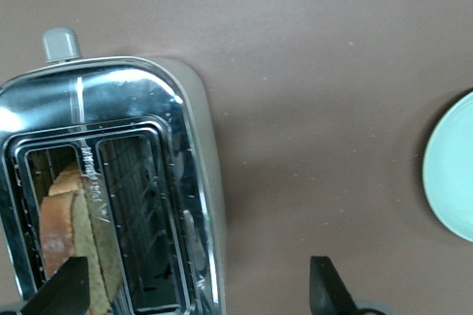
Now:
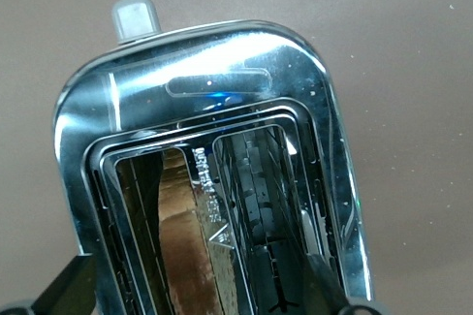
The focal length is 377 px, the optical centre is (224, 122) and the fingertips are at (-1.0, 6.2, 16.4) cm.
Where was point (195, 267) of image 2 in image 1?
[59, 228]
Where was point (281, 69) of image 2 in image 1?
[145, 95]
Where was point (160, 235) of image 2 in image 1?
[41, 205]
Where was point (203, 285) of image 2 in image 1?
[63, 241]
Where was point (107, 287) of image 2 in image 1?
[16, 243]
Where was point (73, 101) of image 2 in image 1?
out of view
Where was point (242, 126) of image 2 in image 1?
[120, 134]
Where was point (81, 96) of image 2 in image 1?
[4, 103]
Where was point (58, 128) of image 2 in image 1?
out of view
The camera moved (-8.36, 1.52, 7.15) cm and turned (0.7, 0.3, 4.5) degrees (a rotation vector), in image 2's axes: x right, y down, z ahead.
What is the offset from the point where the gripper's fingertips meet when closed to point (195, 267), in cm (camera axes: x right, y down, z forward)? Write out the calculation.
Match in image 1: (59, 228)
Lens distortion: small
Corrected for the turn = (59, 228) rotated by (-0.7, -0.3, -4.5) degrees = (65, 246)
Parallax in x = 65 - 195 = -130 px
Pixels from centre = 65 - 224 = -159 px
Depth = (focal length × move right - pixels from centre × move ahead) / parallax = (377 × (-8.36) - (-159) × 7.15) / (-130) = (-3151.72 - (-1136.85)) / (-130) = -2014.87 / (-130) = 15.5 cm
Right of the camera = (x - centre x) × depth / focal length = (195 - 224) × 15.5 / 377 = -1.2 cm
Down from the camera = (y - centre y) × depth / focal length = (267 - 122) × 15.5 / 377 = 6.0 cm
From the fingertips = (right, down, depth) - fingertips = (-1.2, 6.0, 15.5) - (-1.0, 6.2, 16.4) = (-0.2, -0.2, -0.9) cm
Is that point where the fingertips would close? yes
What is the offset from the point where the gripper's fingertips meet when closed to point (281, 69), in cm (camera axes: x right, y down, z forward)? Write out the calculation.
Match in image 1: (145, 95)
Lens distortion: small
Corrected for the turn = (145, 95) rotated by (-0.7, -0.3, -4.5) degrees = (141, 106)
Parallax in x = 141 - 281 = -140 px
Pixels from centre = 141 - 224 = -83 px
Depth = (focal length × move right - pixels from centre × move ahead) / parallax = (377 × (-8.36) - (-83) × 7.15) / (-140) = (-3151.72 - (-593.45)) / (-140) = -2558.27 / (-140) = 18.3 cm
Right of the camera = (x - centre x) × depth / focal length = (281 - 224) × 18.3 / 377 = 2.8 cm
Down from the camera = (y - centre y) × depth / focal length = (69 - 122) × 18.3 / 377 = -2.6 cm
From the fingertips = (right, down, depth) - fingertips = (2.8, -2.6, 18.3) - (-1.0, 6.2, 16.4) = (3.8, -8.8, 1.9) cm
Is that point where the fingertips would close? no
